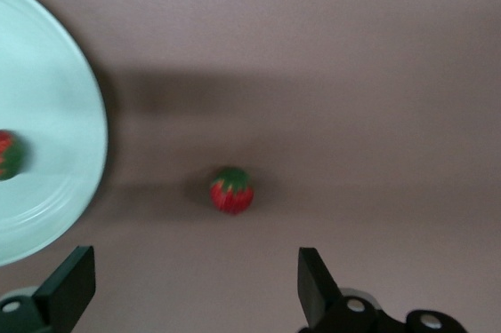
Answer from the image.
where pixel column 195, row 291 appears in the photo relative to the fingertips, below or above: Below.
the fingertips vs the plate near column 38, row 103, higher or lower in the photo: Lower.
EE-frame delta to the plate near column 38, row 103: Left: 11cm / up: 7cm / forward: 7cm.
